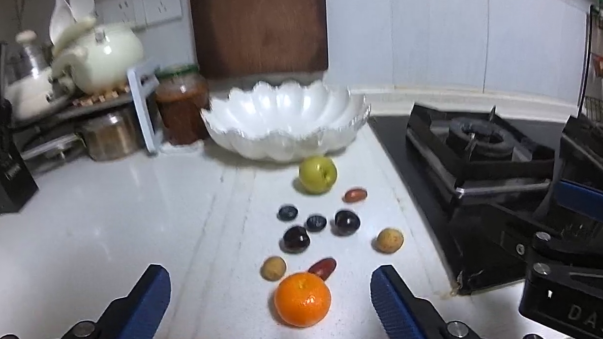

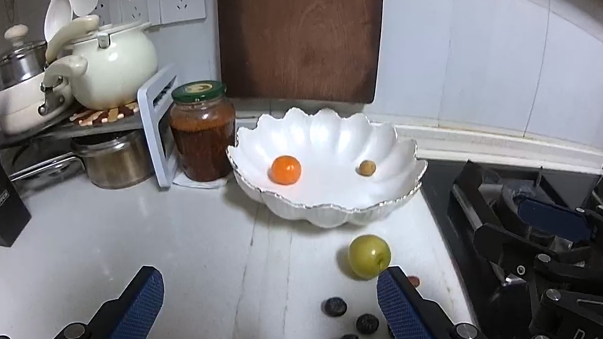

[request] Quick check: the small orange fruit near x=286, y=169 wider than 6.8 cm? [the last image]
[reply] no
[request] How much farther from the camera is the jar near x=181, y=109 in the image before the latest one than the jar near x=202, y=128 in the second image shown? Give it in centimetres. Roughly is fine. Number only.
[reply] 9
